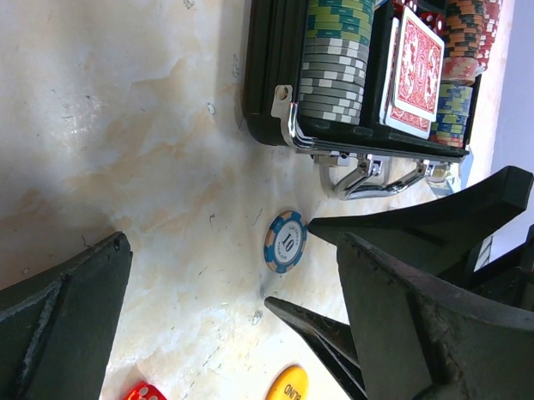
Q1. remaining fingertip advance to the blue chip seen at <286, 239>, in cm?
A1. 5 centimetres

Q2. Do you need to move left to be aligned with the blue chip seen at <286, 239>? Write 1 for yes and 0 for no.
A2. 0

